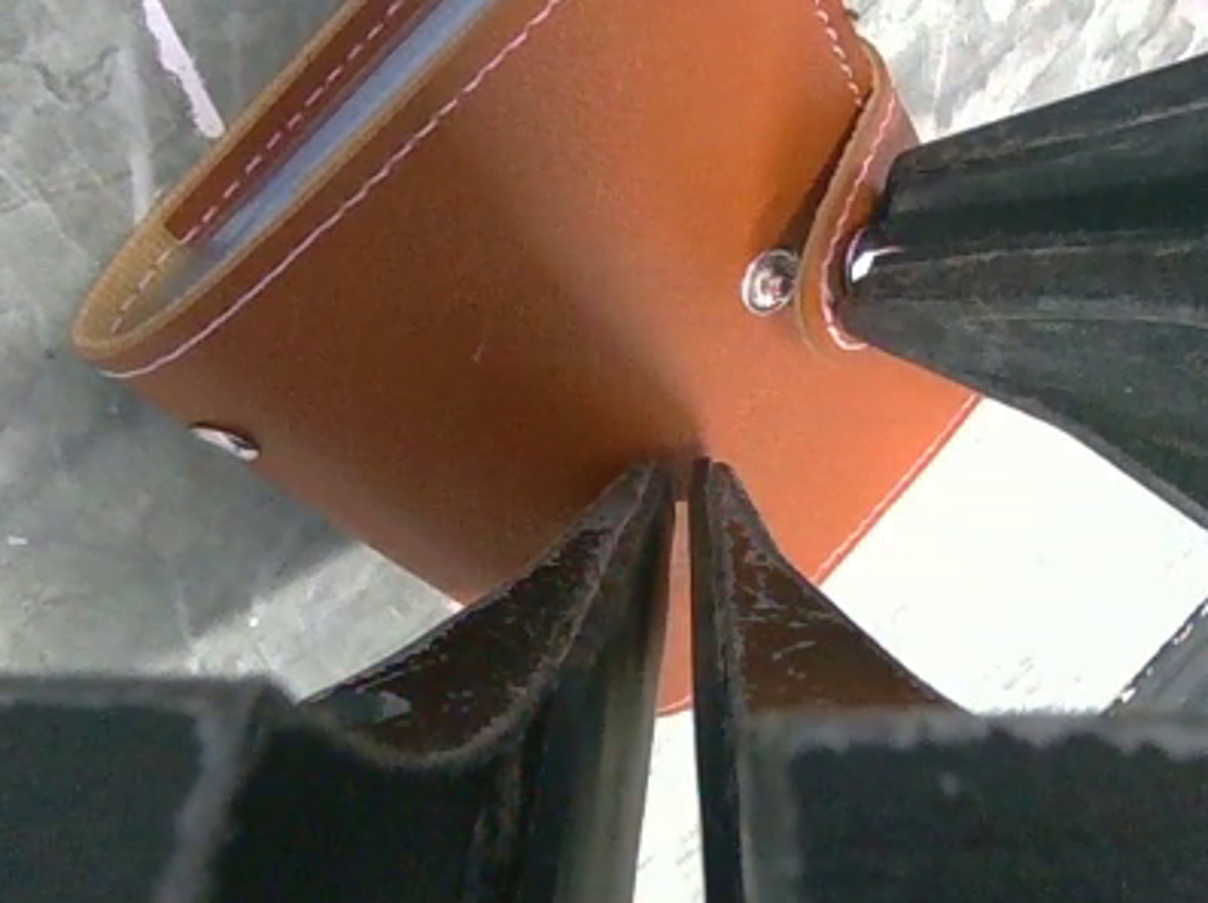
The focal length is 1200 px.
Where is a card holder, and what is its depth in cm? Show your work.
Position in the image: (473, 311)
Endpoints: (357, 534), (846, 12)
Size in the image = √((846 - 357)² + (534 - 12)²) = 715 px
Real size ≈ 7.8 cm
Distance = focal length · real size / size in the image = 1200 · 7.8 / 715 = 13.1 cm
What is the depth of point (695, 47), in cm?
12.2
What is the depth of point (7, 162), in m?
0.104
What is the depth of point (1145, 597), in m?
0.322
